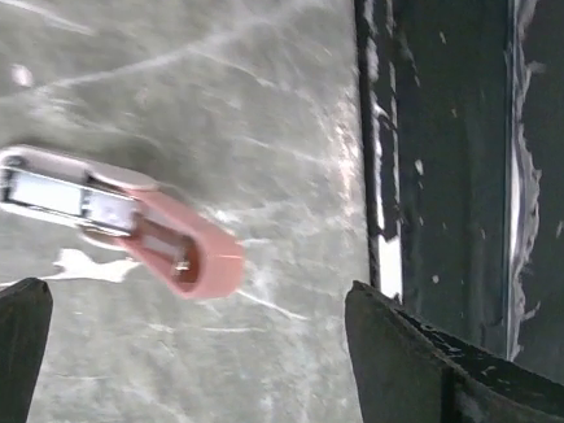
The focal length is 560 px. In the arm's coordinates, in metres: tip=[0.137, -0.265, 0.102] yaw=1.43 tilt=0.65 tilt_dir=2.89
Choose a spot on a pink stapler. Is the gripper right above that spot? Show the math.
Pink stapler: at (48, 186)
Going straight down, the gripper lands at: (191, 258)
Offset right in the image: about -0.055 m
Offset up in the image: about 0.014 m
Image right, in the arm's axes = (cos(yaw), sin(yaw)) = (cos(1.43), sin(1.43)) = (0.140, 0.990)
Image up, in the arm's axes = (-sin(yaw), cos(yaw)) = (-0.990, 0.140)
Move = offset right * image right + offset up * image up = -0.055 * (0.140, 0.990) + 0.014 * (-0.990, 0.140) = (-0.022, -0.052) m
Goal = tip + move = (0.137, -0.265) + (-0.022, -0.052) = (0.115, -0.317) m
Distance to move = sqrt((-0.022)^2 + (-0.052)^2) = 0.056 m
Lined up (within 0.02 m)? 0.056 >= 0.02, so no
